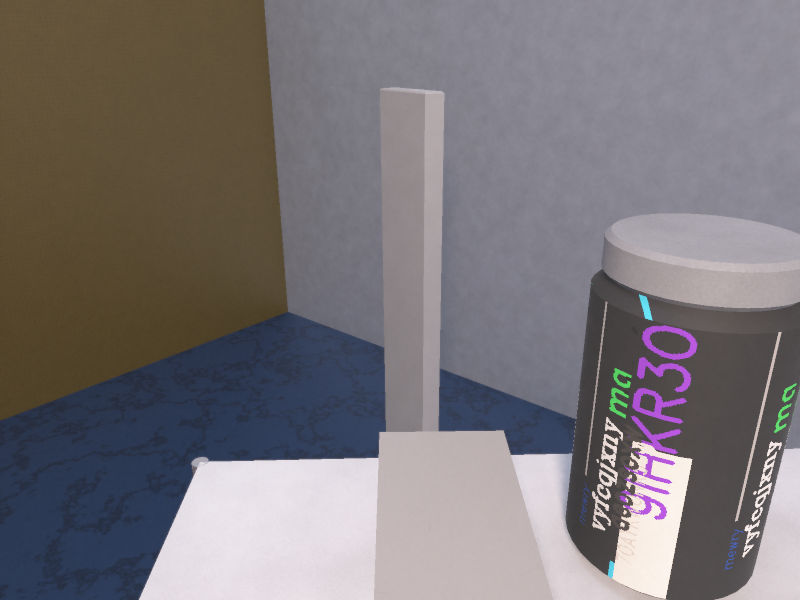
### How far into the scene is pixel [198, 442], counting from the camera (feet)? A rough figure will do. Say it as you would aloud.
Nine feet

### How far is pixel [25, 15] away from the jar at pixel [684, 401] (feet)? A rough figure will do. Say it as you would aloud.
Eleven feet

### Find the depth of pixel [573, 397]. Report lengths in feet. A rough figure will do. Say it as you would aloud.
Ten feet

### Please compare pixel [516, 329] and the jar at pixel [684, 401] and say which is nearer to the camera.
The jar at pixel [684, 401]

